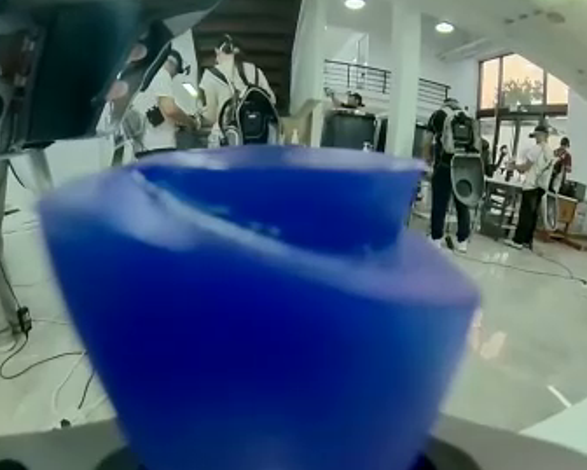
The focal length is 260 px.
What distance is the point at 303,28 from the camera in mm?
3034

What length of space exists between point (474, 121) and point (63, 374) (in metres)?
3.300

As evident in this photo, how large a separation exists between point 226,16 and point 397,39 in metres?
2.083

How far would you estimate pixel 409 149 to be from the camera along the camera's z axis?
2.834m

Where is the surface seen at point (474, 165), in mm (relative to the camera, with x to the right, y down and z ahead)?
(1604, -645, 2073)

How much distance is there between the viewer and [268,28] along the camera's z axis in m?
3.049

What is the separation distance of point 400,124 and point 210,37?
8.899ft

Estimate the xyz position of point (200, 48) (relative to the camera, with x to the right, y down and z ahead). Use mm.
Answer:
(-1277, -2629, 3182)

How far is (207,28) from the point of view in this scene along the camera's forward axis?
2.908 meters

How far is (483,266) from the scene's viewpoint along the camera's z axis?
2.296 meters

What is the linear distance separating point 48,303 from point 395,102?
11.886ft

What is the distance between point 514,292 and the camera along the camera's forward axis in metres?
1.784

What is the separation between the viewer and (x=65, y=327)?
1069 mm

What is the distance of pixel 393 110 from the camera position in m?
2.788

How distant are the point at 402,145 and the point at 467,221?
1.081 metres

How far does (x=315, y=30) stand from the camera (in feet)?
8.724

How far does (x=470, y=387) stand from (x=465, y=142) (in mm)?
2075

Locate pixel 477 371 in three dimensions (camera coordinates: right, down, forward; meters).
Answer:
(0.879, 0.628, 1.004)
